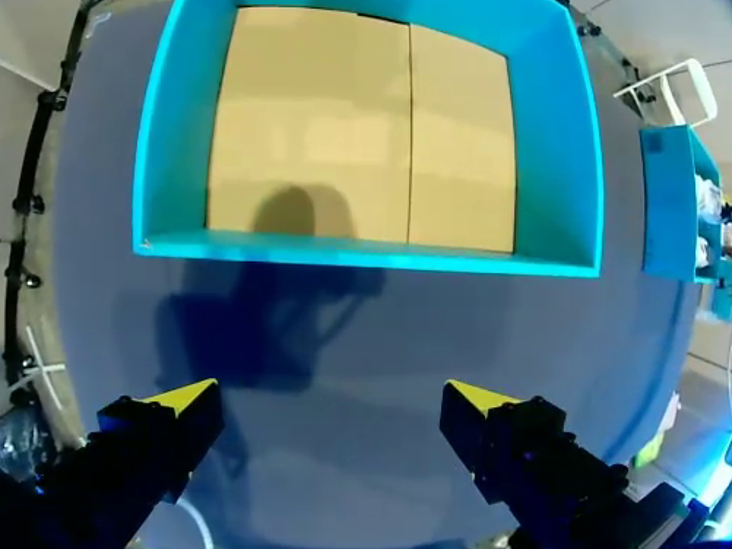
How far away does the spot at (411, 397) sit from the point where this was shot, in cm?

36.5 cm

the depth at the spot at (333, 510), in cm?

37.7 cm

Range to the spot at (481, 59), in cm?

31.3 cm

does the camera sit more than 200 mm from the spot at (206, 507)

yes

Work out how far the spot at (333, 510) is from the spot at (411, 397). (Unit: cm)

23.5 cm

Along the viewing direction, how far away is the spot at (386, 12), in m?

0.267 m

